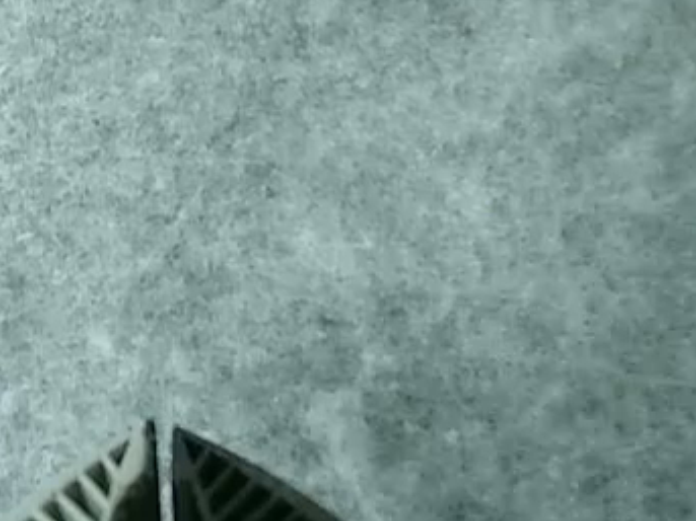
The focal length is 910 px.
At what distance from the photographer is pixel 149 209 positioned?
0.18 metres

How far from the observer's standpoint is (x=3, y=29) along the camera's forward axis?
19.6 centimetres

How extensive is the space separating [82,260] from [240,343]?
0.04 m

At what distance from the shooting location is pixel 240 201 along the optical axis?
176mm

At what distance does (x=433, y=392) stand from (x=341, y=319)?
0.069ft

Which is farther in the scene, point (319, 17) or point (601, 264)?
point (319, 17)

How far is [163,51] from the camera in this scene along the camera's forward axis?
0.19m

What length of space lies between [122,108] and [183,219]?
28mm

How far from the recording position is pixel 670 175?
16.6 cm

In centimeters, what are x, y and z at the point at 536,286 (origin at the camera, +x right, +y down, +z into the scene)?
(3.3, 0.5, 16.4)

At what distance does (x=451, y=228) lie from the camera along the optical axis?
16.9cm

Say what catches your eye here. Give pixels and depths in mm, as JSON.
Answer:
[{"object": "grey felt", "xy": [457, 151], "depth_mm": 173}]

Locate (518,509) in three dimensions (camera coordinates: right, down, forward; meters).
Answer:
(0.028, 0.042, 0.155)

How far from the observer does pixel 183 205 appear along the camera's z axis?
7.00 inches

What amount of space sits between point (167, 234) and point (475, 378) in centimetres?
6.5

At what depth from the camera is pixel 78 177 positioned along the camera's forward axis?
18.3cm
